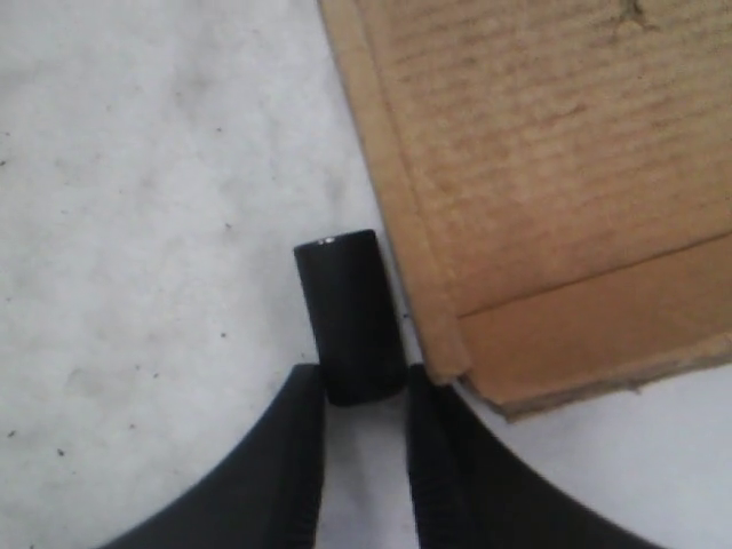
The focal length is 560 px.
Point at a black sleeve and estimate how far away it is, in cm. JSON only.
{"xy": [349, 308], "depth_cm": 11.2}
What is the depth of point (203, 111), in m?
0.121
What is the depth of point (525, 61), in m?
0.125
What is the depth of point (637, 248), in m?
0.127
